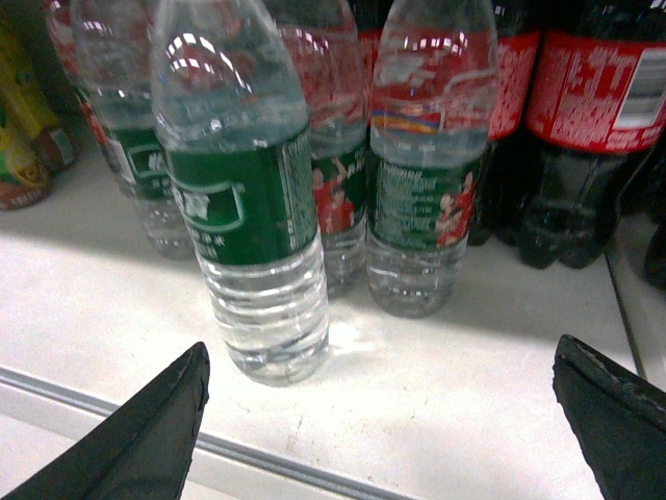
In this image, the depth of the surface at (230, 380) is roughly 10 inches.
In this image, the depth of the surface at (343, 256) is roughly 11 inches.
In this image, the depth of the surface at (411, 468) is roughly 8 inches.
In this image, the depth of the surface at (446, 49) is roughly 7 inches.
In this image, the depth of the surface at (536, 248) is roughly 12 inches.
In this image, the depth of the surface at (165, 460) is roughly 3 inches.
